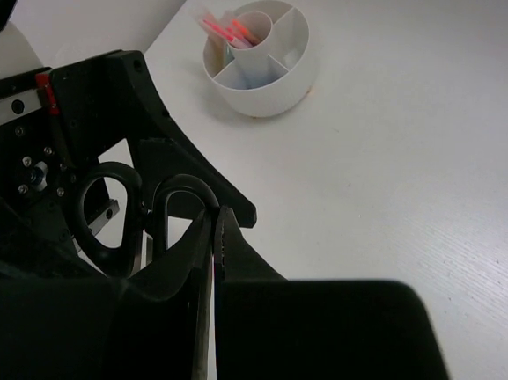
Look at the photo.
Tell me how far the end effector's fingertips are from the scissors.
(A) 4.9 cm (B) 9.2 cm

A

